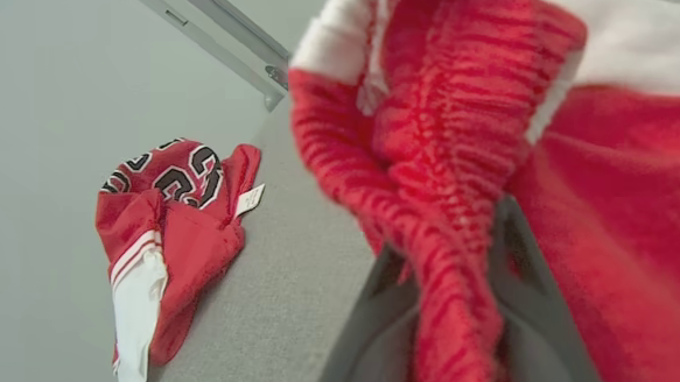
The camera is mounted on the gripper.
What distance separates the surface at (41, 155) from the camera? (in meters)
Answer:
Estimated at 0.872 m.
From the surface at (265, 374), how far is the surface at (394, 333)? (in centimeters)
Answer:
~29.8 cm
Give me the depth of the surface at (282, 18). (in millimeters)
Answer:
Its depth is about 1090 mm.
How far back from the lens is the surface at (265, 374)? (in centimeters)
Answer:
About 35.5 cm from the camera.
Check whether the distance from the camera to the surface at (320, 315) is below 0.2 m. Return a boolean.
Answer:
False
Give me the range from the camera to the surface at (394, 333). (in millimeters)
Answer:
Maybe 75 mm.
